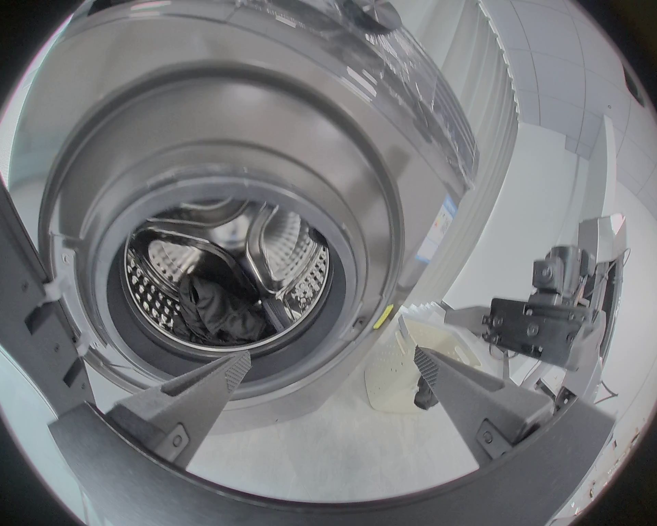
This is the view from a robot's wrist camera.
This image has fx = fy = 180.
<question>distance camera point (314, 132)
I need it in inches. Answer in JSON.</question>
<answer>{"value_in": 4.7}</answer>
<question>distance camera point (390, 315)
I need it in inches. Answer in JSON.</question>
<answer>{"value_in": 12.8}</answer>
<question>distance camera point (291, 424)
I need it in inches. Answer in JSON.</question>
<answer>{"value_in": 17.1}</answer>
